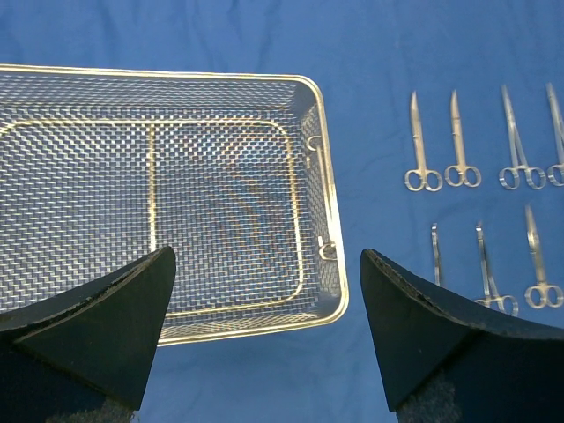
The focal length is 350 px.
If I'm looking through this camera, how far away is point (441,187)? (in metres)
Point (441,187) sits about 0.442 m away.

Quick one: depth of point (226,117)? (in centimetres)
About 39.7 cm.

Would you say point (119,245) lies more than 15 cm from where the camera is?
yep

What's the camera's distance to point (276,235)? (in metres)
Point (276,235) sits about 0.385 m away.

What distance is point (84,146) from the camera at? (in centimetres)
That's 36.1 cm.

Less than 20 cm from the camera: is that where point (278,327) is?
nope

